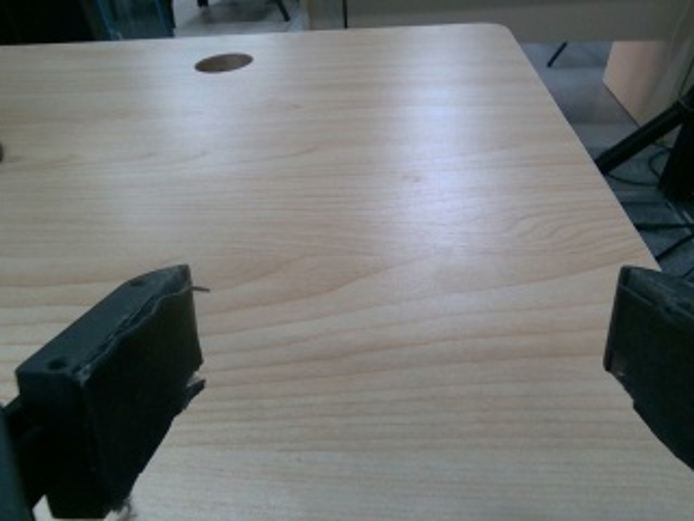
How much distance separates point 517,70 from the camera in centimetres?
34.9

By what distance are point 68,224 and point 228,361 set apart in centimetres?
12.9

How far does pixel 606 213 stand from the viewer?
207 mm

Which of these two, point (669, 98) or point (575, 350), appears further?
point (669, 98)

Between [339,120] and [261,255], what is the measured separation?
0.444ft

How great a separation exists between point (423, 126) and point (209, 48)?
0.26 meters

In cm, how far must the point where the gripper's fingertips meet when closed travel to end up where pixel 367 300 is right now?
6.6

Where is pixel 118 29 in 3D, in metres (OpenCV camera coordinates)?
(-0.750, -0.759, 1.563)

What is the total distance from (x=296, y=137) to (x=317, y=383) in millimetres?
177

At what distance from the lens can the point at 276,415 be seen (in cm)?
14.3

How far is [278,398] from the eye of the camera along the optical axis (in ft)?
0.49

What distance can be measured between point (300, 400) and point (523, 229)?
0.12 m

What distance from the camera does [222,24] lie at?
9.750ft

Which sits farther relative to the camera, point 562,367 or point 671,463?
point 562,367

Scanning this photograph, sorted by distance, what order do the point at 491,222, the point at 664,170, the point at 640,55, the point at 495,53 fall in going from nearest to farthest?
the point at 491,222, the point at 495,53, the point at 664,170, the point at 640,55

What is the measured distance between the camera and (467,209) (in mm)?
217

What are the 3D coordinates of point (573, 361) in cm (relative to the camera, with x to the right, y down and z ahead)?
(7.3, 3.3, 15.0)

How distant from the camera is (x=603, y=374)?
0.474ft

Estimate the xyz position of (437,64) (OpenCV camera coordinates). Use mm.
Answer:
(71, -155, 368)

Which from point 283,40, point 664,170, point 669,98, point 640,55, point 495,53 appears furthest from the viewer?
point 640,55

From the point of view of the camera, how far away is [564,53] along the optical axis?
7.324 ft

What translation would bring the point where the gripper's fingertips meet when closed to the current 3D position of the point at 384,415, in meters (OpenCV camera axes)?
(-0.001, 0.040, 0.028)

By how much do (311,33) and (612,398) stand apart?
1.414 ft

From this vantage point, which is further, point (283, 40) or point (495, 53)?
point (283, 40)

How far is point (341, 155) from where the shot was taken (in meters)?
0.27

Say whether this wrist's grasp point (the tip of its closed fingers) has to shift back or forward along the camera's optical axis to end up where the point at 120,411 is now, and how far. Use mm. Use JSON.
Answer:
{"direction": "back", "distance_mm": 44}

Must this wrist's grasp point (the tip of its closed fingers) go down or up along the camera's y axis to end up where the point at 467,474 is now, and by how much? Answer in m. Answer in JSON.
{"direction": "down", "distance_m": 0.051}
